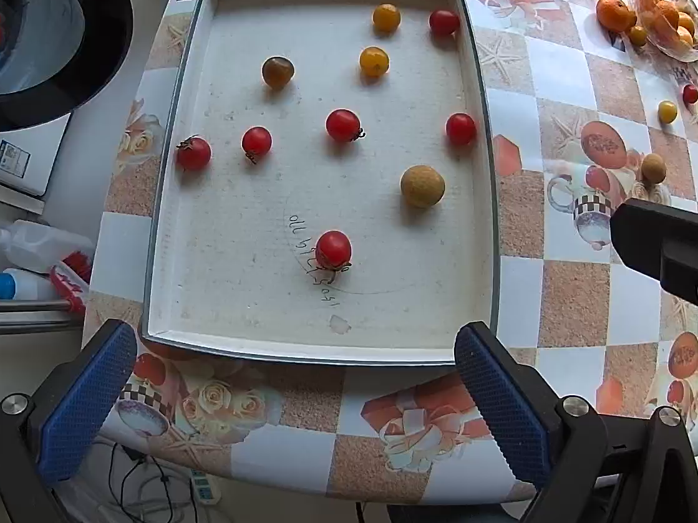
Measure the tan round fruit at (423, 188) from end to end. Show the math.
Real span ≈ 2.7 cm
Edges: (423, 164), (423, 209)
Span in pixels = 209 - 164 = 45 px
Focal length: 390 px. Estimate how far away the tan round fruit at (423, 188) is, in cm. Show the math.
Depth = focal length · real span / span in pixels = 390 · 2.7 / 45 = 23.4 cm
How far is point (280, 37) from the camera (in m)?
0.28
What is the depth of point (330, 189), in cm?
25.1
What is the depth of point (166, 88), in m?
0.29
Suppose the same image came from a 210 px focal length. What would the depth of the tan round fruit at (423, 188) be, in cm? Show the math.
Depth = focal length · real span / span in pixels = 210 · 2.7 / 45 = 12.6 cm
